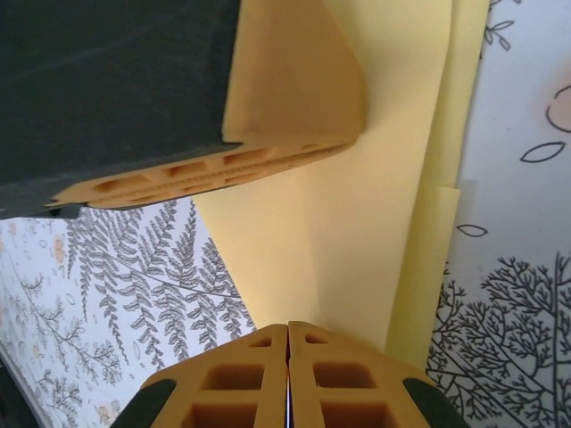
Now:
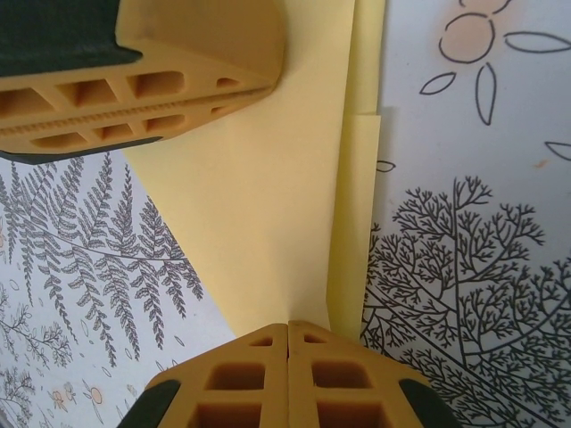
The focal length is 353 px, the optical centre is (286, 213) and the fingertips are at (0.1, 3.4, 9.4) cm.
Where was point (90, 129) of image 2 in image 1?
[179, 189]
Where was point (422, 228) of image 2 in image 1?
[515, 300]
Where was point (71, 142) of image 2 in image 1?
[158, 196]
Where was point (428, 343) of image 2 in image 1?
[517, 422]
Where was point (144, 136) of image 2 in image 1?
[220, 186]
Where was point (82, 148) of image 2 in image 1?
[165, 198]
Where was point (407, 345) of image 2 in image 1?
[491, 420]
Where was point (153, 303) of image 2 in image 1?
[210, 337]
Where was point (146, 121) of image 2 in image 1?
[228, 179]
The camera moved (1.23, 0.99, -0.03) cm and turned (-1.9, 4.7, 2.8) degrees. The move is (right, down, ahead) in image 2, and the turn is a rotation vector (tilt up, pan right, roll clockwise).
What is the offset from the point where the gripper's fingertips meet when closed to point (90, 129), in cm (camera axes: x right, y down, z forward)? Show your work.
Same point in image 1: (179, 189)
Lens distortion: small
With the camera's turn undone = (179, 189) rotated by (1.9, -4.7, -2.8) degrees = (145, 182)
Parallax in x = 145 − 90 = 55 px
Pixels from centre = 145 − 286 = -141 px
Depth = (focal length × move right − pixels from centre × move ahead) ÷ parallax = (353 × 1.23 − (-141) × (-0.03)) ÷ 55 = (434.19 − 4.23) ÷ 55 = 429.96 ÷ 55 = 7.8 cm
Right of the camera = (x − centre x) × depth ÷ focal length = (90 − 286) × 7.8 ÷ 353 = -4.3 cm
Down from the camera = (y − centre y) × depth ÷ focal length = (129 − 213) × 7.8 ÷ 353 = -1.9 cm
Offset = (right, down, depth) − fingertips = (-4.3, -1.9, 7.8) − (0.1, 3.4, 9.4) = (-4.4, -5.3, -1.6) cm
Between the fingers? no
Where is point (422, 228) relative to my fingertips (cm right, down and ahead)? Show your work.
Same point in image 1: (515, 300)
Lens distortion: small
With the camera's turn undone = (515, 300) rotated by (1.9, -4.7, -2.8) degrees = (478, 274)
Parallax in x = 478 − 422 = 56 px
Pixels from centre = 478 − 286 = 192 px
Depth = (focal length × move right − pixels from centre × move ahead) ÷ parallax = (353 × 1.23 − 192 × (-0.03)) ÷ 56 = (434.19 − (-5.76)) ÷ 56 = 439.95 ÷ 56 = 7.9 cm
Right of the camera = (x − centre x) × depth ÷ focal length = (422 − 286) × 7.9 ÷ 353 = 3.0 cm
Down from the camera = (y − centre y) × depth ÷ focal length = (228 − 213) × 7.9 ÷ 353 = 0.3 cm
Offset = (right, down, depth) − fingertips = (3.0, 0.3, 7.9) − (0.1, 3.4, 9.4) = (2.9, -3.1, -1.5) cm
Between the fingers? no
